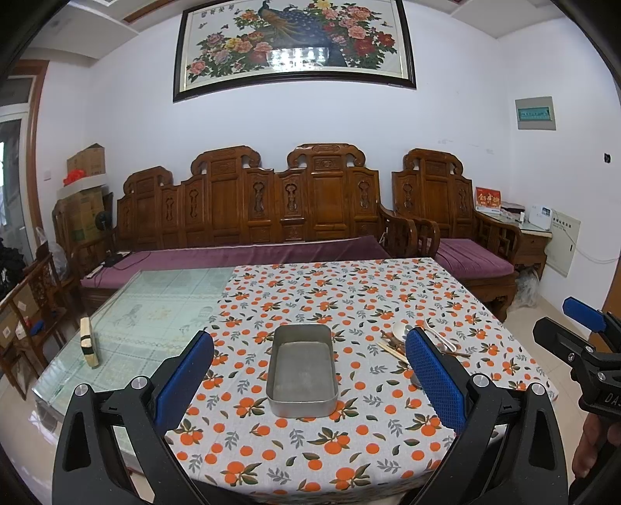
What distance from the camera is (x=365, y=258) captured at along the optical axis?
128.5cm

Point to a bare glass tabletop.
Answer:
(155, 310)

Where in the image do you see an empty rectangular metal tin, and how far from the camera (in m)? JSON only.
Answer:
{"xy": [302, 371], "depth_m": 0.458}

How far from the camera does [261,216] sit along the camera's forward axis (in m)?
1.550

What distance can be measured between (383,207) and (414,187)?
32.4 centimetres

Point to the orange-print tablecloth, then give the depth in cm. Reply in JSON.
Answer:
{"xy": [341, 295], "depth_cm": 73.2}

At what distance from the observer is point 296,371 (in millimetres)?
457

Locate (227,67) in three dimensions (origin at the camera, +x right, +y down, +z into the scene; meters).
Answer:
(-0.594, -1.418, 1.205)

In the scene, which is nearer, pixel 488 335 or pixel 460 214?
pixel 488 335

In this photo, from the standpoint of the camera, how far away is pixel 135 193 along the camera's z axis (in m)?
1.497

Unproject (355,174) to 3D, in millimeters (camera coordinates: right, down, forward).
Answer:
(304, -605, 1507)

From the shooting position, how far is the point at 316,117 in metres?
1.398

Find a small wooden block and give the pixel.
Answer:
[89, 342]

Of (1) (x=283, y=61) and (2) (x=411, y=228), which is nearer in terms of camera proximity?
(2) (x=411, y=228)

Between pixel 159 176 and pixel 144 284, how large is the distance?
1.109 m

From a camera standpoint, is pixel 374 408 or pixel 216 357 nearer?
pixel 374 408

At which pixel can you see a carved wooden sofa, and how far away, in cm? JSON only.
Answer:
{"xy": [252, 217], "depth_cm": 155.0}

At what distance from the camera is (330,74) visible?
1260 millimetres

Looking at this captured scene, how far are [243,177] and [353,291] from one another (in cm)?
117.8

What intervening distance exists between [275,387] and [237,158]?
148.4 centimetres

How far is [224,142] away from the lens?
4.753 ft

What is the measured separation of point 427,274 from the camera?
0.833 metres
